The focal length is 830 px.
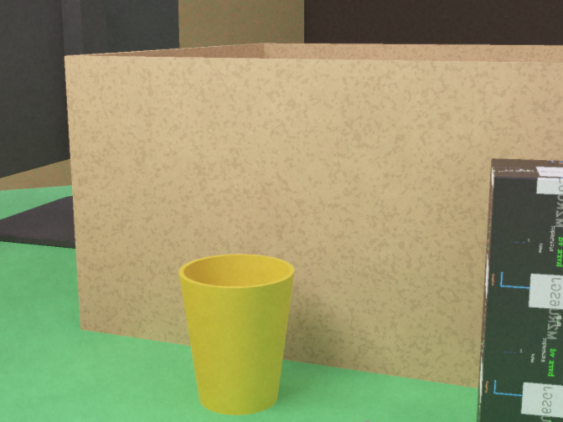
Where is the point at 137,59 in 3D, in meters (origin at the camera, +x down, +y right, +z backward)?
(-0.111, -0.105, -0.603)

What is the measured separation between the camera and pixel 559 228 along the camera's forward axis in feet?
1.372

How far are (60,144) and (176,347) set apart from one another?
1.370ft

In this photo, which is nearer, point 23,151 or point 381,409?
point 381,409

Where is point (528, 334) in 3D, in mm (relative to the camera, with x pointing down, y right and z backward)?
(65, 130, -434)

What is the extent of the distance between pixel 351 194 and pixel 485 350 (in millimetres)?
165

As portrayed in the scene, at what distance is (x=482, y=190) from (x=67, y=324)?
14.15 inches

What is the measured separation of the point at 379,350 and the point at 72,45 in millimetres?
562

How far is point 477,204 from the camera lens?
0.539 m

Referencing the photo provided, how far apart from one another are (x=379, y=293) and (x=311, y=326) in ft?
0.193

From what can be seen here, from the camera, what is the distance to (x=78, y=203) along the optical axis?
0.648m

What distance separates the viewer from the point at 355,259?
577mm

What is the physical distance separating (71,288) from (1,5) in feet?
1.005

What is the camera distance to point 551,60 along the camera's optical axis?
873 millimetres

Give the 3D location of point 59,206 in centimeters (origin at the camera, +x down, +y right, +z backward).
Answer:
(-0.6, -29.0, -107.8)

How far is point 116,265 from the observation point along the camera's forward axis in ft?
2.127

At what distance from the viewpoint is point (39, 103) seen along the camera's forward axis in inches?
36.27

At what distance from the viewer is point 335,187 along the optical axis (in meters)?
0.571

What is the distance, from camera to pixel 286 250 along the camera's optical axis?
0.594 meters
